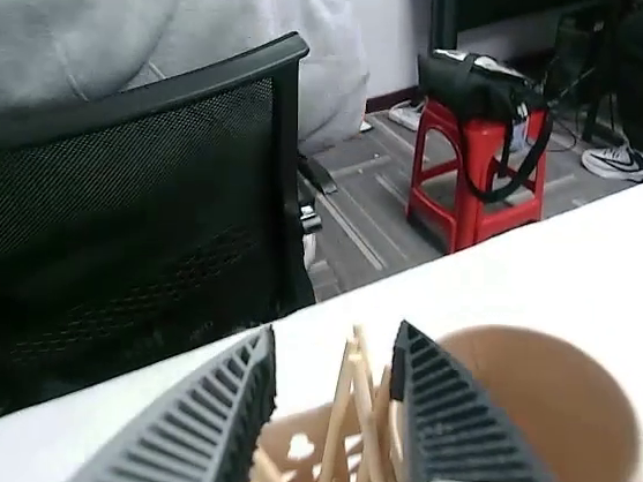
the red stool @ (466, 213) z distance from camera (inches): 60.4
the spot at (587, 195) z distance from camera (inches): 70.3
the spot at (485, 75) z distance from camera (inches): 54.5
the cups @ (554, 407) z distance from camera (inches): 8.2
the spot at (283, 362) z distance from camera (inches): 16.4
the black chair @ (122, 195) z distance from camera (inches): 22.1
